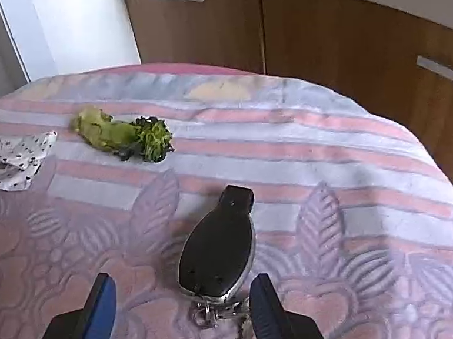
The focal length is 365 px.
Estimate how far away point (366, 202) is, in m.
0.192
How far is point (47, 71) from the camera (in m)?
0.683
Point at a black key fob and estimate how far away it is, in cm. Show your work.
Pixel: (216, 251)
Edge pixels: (192, 230), (253, 256)
Size in the image = sqrt((253 - 192)^2 + (256 - 230)^2) = 66 px
True size ≈ 3.5 cm
Distance = focal length * true size / size in the image = 365 * 3.5 / 66 = 19.4 cm
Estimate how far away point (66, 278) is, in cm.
19.7
